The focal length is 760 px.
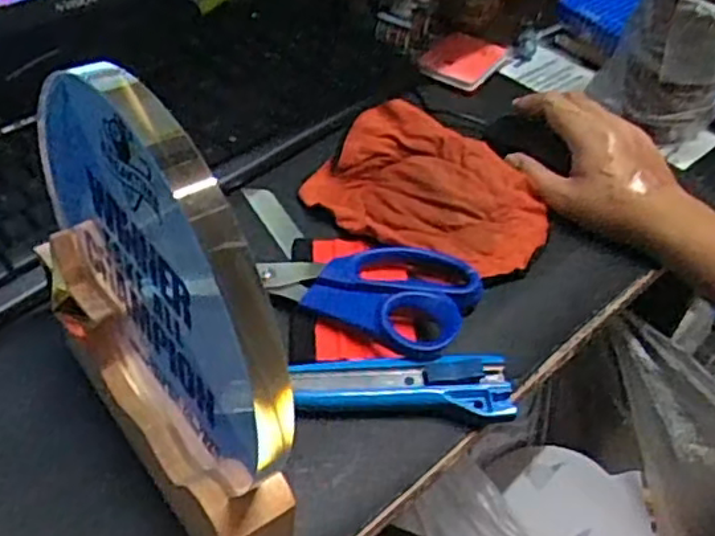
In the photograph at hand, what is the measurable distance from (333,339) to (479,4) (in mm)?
427

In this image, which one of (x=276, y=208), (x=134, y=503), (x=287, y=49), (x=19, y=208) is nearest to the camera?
(x=134, y=503)

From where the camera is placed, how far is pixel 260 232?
1.607 ft

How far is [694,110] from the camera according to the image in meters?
0.613

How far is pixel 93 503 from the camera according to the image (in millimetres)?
360

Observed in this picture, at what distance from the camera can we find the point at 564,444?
2.650 feet

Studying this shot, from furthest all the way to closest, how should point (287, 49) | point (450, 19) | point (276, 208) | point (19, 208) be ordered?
point (450, 19)
point (287, 49)
point (276, 208)
point (19, 208)

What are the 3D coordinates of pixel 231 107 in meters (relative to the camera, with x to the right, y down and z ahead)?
(-0.091, -0.115, 0.548)

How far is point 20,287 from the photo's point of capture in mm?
426

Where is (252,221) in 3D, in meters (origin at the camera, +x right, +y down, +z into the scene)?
(-0.068, -0.030, 0.494)

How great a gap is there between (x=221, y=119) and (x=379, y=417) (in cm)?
25.0

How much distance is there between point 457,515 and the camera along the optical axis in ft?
2.101

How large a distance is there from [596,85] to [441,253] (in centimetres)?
28.5

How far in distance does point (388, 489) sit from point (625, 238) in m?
0.258

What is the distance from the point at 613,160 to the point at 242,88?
27.1cm

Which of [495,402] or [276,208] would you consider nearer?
[495,402]

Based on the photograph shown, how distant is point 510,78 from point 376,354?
371 millimetres

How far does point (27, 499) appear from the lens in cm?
36.1

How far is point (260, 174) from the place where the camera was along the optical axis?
0.538 metres

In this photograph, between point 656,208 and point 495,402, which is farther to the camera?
point 656,208

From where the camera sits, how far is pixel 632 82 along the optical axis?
612mm

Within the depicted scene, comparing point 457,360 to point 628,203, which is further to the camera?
point 628,203

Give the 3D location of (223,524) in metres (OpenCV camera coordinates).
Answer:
(-0.054, 0.104, 0.307)
